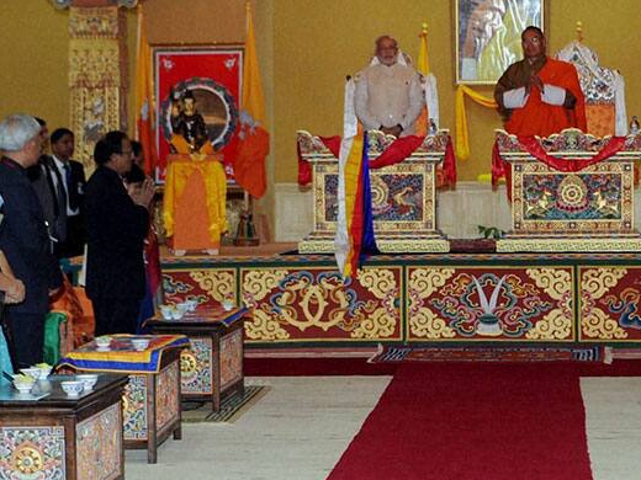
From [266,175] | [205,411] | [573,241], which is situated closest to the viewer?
[205,411]

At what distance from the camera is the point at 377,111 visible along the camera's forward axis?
32.8 ft

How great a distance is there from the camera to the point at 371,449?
21.1ft

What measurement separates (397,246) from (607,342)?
158 centimetres

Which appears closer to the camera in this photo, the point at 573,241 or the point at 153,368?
the point at 153,368

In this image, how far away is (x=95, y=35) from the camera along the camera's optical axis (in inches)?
414

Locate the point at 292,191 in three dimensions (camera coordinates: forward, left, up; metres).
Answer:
(12.86, 0.26, 0.46)

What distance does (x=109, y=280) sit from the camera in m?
7.17

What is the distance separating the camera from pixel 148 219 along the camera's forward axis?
7455mm

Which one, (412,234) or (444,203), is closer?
(412,234)

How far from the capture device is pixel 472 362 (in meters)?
8.86

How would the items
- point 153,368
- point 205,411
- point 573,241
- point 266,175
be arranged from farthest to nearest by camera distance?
point 266,175, point 573,241, point 205,411, point 153,368

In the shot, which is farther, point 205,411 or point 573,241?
point 573,241

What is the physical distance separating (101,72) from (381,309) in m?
2.96

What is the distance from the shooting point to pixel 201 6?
40.1 feet

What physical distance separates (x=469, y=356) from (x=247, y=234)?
9.12 feet

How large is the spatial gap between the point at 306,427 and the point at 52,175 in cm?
278

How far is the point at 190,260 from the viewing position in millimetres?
9514

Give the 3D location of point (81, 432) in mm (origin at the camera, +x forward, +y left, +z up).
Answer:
(5104, 866, -702)

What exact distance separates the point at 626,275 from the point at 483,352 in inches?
43.4

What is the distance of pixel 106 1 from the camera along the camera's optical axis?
10.5 m

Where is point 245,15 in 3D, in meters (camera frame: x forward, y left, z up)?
(12.14, 0.66, 2.00)

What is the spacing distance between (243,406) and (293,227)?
531 centimetres
